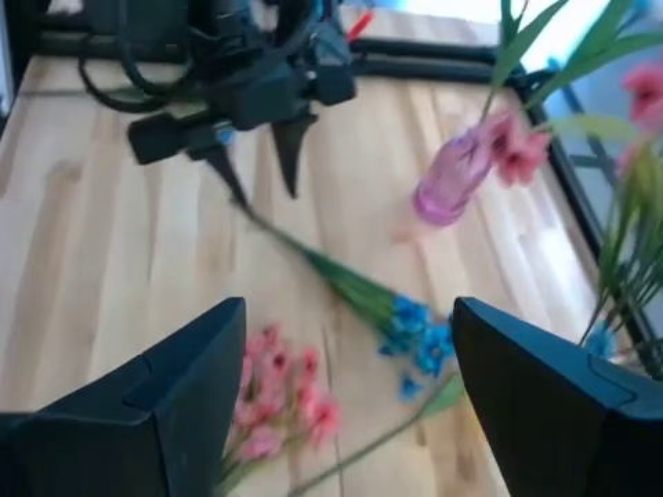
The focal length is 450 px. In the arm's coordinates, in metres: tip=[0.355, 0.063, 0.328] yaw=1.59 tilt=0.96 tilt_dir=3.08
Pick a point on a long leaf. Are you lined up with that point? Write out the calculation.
Long leaf: at (631, 43)
Spot straight below the gripper: (285, 480)
Error right in the image ≈ 0.234 m
Error up in the image ≈ 0.268 m
Image right, in the arm's axes = (cos(yaw), sin(yaw)) = (cos(1.59), sin(1.59)) = (-0.019, 1.000)
Image up, in the arm's axes = (-sin(yaw), cos(yaw)) = (-1.000, -0.019)
Move = error right · image right + error up · image up = 0.234 · (-0.019, 1.000) + 0.268 · (-1.000, -0.019) = (-0.272, 0.229) m
Target = tip + move = (0.355, 0.063) + (-0.272, 0.229) = (0.083, 0.292) m
Distance to move = √((-0.272)² + 0.229²) = 0.356 m
Lined up (within 0.02 m)? 0.356 ≥ 0.02, so no
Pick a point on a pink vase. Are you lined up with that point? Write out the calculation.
Pink vase: at (448, 187)
Spot straight below the gripper: (285, 480)
Error right in the image ≈ 0.168 m
Error up in the image ≈ 0.294 m
Image right, in the arm's axes = (cos(yaw), sin(yaw)) = (cos(1.59), sin(1.59)) = (-0.019, 1.000)
Image up, in the arm's axes = (-sin(yaw), cos(yaw)) = (-1.000, -0.019)
Move = error right · image right + error up · image up = 0.168 · (-0.019, 1.000) + 0.294 · (-1.000, -0.019) = (-0.297, 0.162) m
Target = tip + move = (0.355, 0.063) + (-0.297, 0.162) = (0.058, 0.225) m
Distance to move = √((-0.297)² + 0.162²) = 0.338 m
Lined up (within 0.02 m)? 0.338 ≥ 0.02, so no
